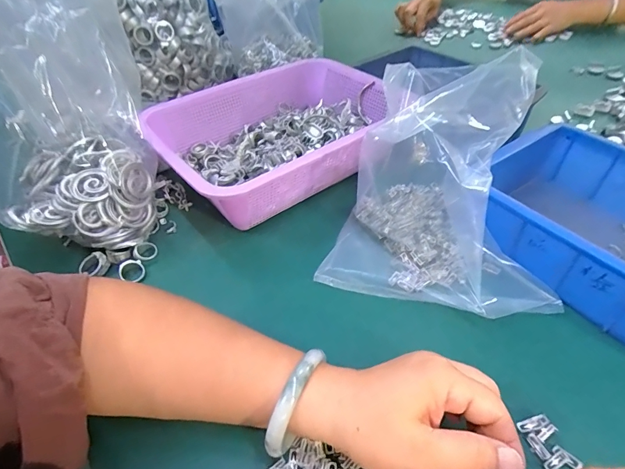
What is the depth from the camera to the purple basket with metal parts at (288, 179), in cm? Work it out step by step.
Opposite edges: (156, 152), (381, 80)
Real span across the line of sight ≈ 30.6 cm
Span in the image = √((381 − 156)² + (152 − 80)²) = 236 px
Focal length ≈ 370 px
Distance = focal length × real span ÷ span in the image = 370 × 30.6 ÷ 236 = 48.0 cm
